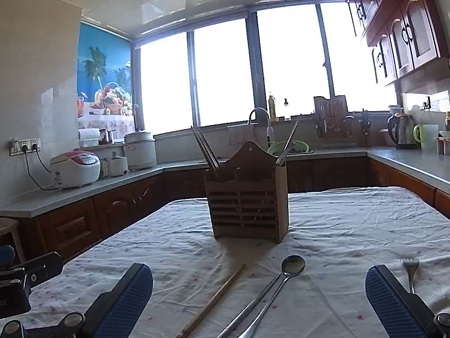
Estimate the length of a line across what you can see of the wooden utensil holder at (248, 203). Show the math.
Real size ≈ 19.2 cm
Edges: (245, 143), (247, 237)
Apparent size = √((247 − 245)² + (237 − 143)²) = 94 px
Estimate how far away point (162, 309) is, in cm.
28.6
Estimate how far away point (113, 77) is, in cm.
211.2
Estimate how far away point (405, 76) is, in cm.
131.2
